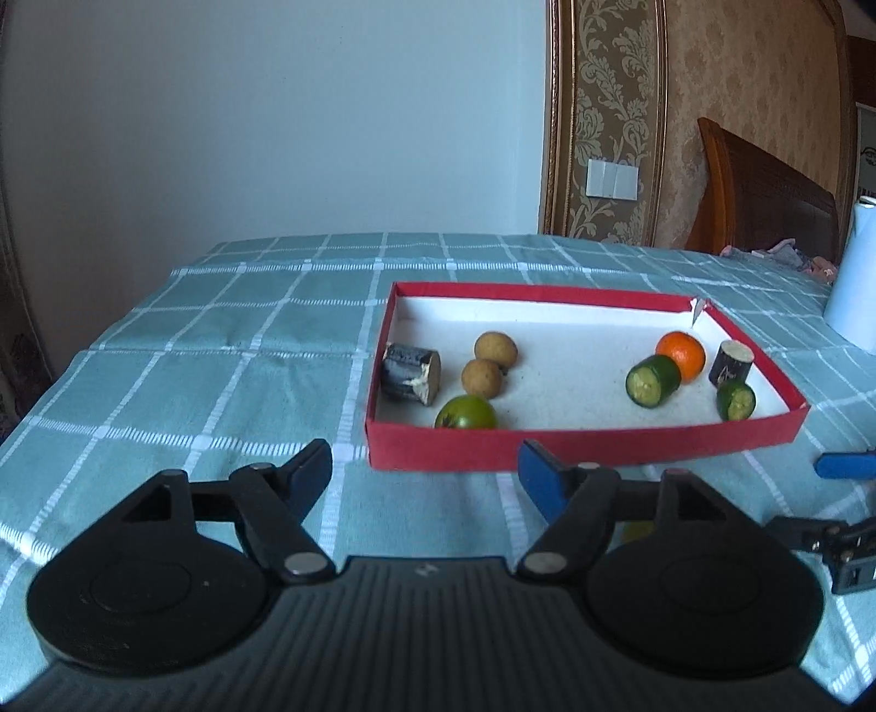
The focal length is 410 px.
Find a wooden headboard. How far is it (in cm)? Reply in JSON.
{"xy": [755, 204], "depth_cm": 100.8}
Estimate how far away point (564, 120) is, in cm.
75.2
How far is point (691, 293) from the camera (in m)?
0.467
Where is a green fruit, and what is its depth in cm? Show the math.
Position in the image: (464, 411)
Edges: (439, 411), (495, 411)
Size in the image = 495 − 439 = 56 px
Real size ≈ 2.9 cm
Depth = focal length × real size / size in the image = 410 × 2.9 / 56 = 21.2 cm
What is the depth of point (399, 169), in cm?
79.9
